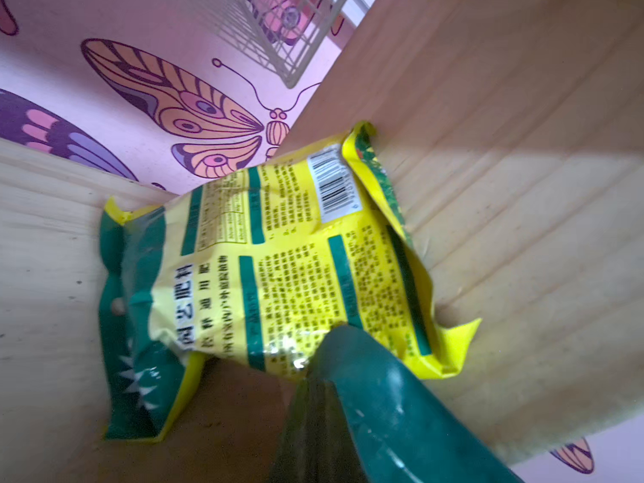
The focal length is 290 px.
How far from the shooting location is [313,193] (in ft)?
0.411

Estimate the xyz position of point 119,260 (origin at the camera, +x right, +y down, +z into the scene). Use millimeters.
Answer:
(-100, 9, 140)

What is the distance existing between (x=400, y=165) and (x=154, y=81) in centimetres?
28.0

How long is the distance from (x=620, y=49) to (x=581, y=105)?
1.4 centimetres

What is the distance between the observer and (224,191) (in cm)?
13.5

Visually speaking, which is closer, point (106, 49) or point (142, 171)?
point (106, 49)

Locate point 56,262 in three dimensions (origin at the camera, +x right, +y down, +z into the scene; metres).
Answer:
(-0.114, 0.008, 0.121)

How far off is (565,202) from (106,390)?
0.537 feet

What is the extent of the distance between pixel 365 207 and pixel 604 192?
6.9cm

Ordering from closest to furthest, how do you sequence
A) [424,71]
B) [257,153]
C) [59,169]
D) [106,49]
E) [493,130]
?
[493,130]
[424,71]
[59,169]
[106,49]
[257,153]

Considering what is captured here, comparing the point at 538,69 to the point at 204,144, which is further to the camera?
the point at 204,144

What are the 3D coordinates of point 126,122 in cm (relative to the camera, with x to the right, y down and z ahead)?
(-20.4, -11.7, 29.3)

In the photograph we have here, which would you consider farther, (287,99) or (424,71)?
(287,99)

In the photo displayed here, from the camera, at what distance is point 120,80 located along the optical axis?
265 mm

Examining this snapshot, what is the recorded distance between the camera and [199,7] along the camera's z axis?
25.3 centimetres

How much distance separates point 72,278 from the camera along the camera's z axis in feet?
0.398

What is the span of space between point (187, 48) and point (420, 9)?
238mm

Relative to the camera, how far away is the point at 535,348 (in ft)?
0.264

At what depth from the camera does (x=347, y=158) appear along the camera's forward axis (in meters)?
0.123

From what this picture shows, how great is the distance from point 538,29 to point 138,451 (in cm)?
19.2

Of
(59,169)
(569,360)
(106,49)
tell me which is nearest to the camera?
(569,360)

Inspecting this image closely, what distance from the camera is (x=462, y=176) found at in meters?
0.102

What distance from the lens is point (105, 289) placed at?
0.420 ft
